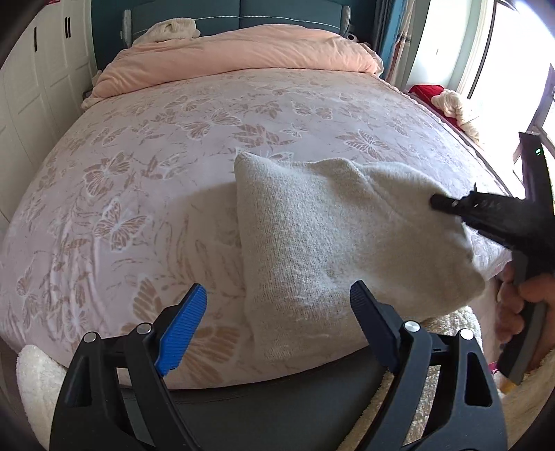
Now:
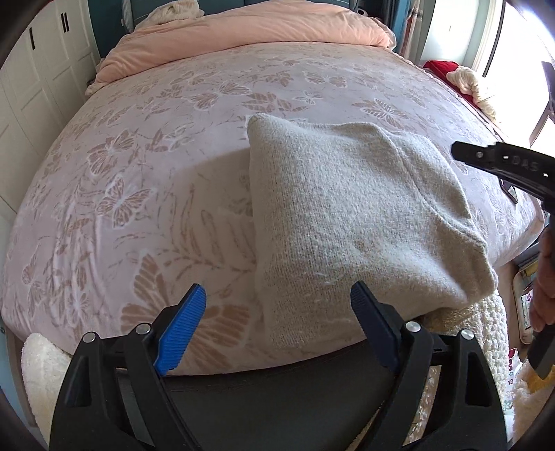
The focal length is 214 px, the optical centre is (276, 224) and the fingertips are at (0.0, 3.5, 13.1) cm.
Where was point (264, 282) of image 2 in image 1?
[252, 306]
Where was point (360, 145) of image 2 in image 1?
[332, 182]
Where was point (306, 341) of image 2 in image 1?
[292, 354]
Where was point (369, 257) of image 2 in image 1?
[338, 283]
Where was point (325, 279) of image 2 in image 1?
[304, 301]
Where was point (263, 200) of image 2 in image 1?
[250, 236]
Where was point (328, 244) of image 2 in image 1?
[305, 272]
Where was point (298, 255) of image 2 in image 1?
[280, 282]
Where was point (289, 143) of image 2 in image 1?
[270, 184]
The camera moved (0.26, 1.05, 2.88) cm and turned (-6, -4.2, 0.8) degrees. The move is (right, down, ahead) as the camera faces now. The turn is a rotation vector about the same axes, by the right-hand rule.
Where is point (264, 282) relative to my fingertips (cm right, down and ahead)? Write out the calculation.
Same point in image 1: (252, 306)
Lens distortion: small
Without the rotation = (252, 306) rotated by (6, 4.2, -0.8) degrees = (269, 281)
Shift in x = 269 − 264 = 5 px, too small to triangulate
Estimated depth ≈ 15.4 cm
Right of the camera = (x − centre x) × depth / focal length = (264 − 276) × 15.4 / 214 = -0.9 cm
Down from the camera = (y − centre y) × depth / focal length = (282 − 224) × 15.4 / 214 = 4.2 cm
Offset = (right, down, depth) − fingertips = (-0.9, 4.2, 15.4) − (0.0, 3.5, 13.1) = (-0.9, 0.7, 2.3) cm
Between the fingers? no
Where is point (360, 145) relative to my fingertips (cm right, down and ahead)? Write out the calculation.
Same point in image 1: (332, 182)
Lens distortion: too large to triangulate
Estimated depth ≈ 20.3 cm
Right of the camera ≈ 8.9 cm
Down from the camera ≈ -8.4 cm
Offset = (right, down, depth) − fingertips = (8.9, -8.4, 20.3) − (0.0, 3.5, 13.1) = (8.9, -11.9, 7.2) cm
Between the fingers? no
